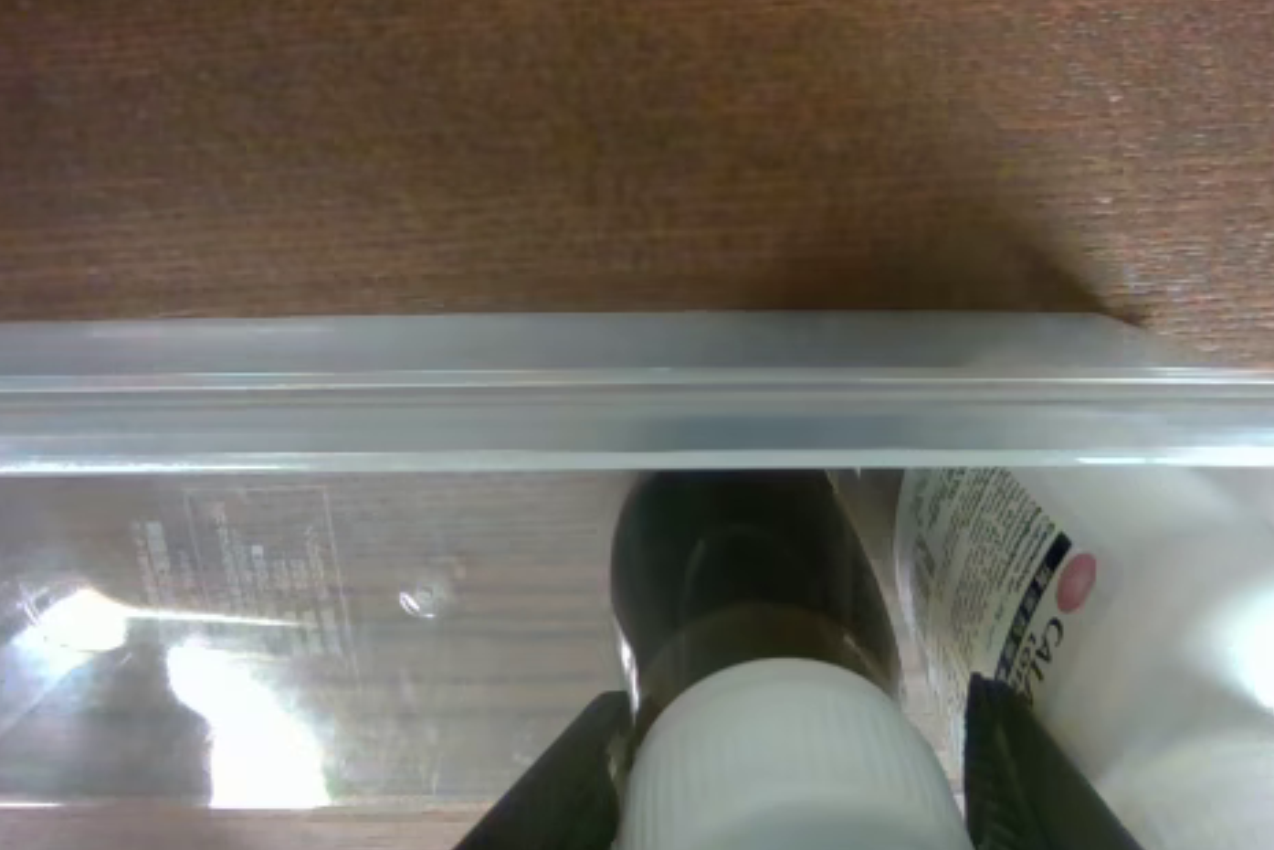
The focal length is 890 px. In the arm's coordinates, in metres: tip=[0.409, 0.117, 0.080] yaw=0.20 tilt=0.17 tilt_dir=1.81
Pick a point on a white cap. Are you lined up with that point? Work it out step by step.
White cap: at (773, 722)
Where the gripper would land: (769, 472)
Error right in the image ~ 0.001 m
Error up in the image ~ 0.014 m (measured in the arm's xy plane; from this camera angle, the point appears below the landing spot)
Image right, in the arm's axes = (cos(yaw), sin(yaw)) = (cos(0.20), sin(0.20)) = (0.980, 0.199)
Image up, in the arm's axes = (-sin(yaw), cos(yaw)) = (-0.199, 0.980)
Move = error right * image right + error up * image up = 0.001 * (0.980, 0.199) + 0.014 * (-0.199, 0.980) = (-0.002, 0.014) m
Target = tip + move = (0.409, 0.117) + (-0.002, 0.014) = (0.407, 0.131) m
Length of the move = sqrt((-0.002)**2 + 0.014**2) = 0.014 m
Lined up (within 0.02 m)? 0.014 < 0.02, so yes
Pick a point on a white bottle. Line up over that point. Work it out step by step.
White bottle: at (1184, 664)
Where the gripper would land: (769, 472)
Error right in the image ~ 0.038 m
Error up in the image ~ 0.017 m (measured in the arm's xy plane; from this camera angle, the point appears below the landing spot)
Image right, in the arm's axes = (cos(yaw), sin(yaw)) = (cos(0.20), sin(0.20)) = (0.980, 0.199)
Image up, in the arm's axes = (-sin(yaw), cos(yaw)) = (-0.199, 0.980)
Move = error right * image right + error up * image up = 0.038 * (0.980, 0.199) + 0.017 * (-0.199, 0.980) = (0.034, 0.024) m
Target = tip + move = (0.409, 0.117) + (0.034, 0.024) = (0.443, 0.141) m
Length of the move = sqrt(0.034**2 + 0.024**2) = 0.042 m
Already lined up (within 0.02 m)? 0.042 >= 0.02, so no
